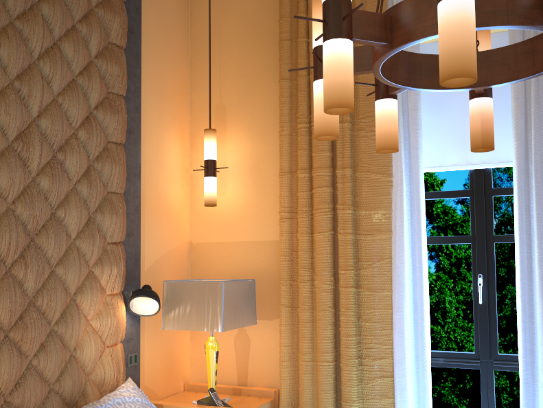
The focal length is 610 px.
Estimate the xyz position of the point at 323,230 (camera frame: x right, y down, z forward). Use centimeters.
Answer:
(33, 17, 383)

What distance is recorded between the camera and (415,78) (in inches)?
87.4

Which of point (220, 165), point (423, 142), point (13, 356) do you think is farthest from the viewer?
point (220, 165)

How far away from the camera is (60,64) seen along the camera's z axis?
10.2 feet

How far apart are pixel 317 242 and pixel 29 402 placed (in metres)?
1.90

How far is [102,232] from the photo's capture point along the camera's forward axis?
342 centimetres

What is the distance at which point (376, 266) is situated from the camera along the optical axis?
148 inches

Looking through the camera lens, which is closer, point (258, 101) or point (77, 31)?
point (77, 31)

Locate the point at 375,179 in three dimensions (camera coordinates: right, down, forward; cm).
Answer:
(65, -15, 381)

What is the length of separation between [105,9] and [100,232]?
4.21 ft

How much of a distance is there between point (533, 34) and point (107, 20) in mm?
2448

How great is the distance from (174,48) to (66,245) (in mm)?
1889

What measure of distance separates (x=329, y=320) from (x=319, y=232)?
0.55 m

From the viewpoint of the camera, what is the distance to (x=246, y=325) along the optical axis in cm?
381

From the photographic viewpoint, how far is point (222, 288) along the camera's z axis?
356cm

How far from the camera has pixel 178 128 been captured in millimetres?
4394

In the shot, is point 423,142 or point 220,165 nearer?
point 423,142

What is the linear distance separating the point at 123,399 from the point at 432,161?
2434 millimetres

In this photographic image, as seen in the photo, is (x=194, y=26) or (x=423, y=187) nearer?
(x=423, y=187)

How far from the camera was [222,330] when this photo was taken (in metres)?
3.51

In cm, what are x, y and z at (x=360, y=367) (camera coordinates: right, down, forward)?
(55, 101, 374)

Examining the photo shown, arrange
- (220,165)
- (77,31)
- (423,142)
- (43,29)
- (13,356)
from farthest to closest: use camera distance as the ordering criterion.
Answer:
(220,165) > (423,142) > (77,31) > (43,29) > (13,356)

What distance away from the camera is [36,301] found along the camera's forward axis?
2902mm
